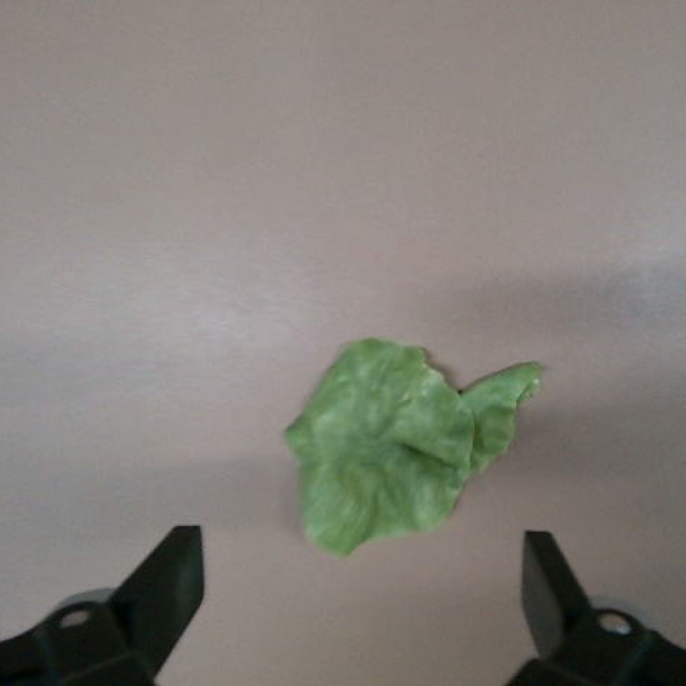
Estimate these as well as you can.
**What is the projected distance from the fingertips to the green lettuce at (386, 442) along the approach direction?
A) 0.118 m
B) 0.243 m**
A)

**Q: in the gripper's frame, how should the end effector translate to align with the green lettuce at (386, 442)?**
0.004 m right, then 0.005 m up

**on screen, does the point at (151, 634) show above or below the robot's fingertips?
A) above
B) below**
B)

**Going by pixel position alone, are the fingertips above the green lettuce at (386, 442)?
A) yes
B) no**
B)

